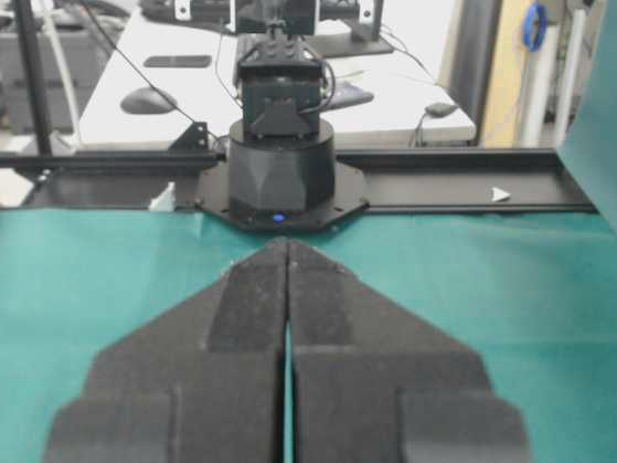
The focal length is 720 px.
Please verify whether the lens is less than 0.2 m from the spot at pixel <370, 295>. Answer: Yes
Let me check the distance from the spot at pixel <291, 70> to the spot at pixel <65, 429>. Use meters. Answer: 0.654 m
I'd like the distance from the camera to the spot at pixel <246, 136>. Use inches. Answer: 30.1 in
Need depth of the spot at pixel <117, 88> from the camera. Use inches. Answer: 48.5 in
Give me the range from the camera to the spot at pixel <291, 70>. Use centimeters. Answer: 70.7 cm
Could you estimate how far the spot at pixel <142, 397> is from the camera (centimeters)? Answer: 8.3 cm
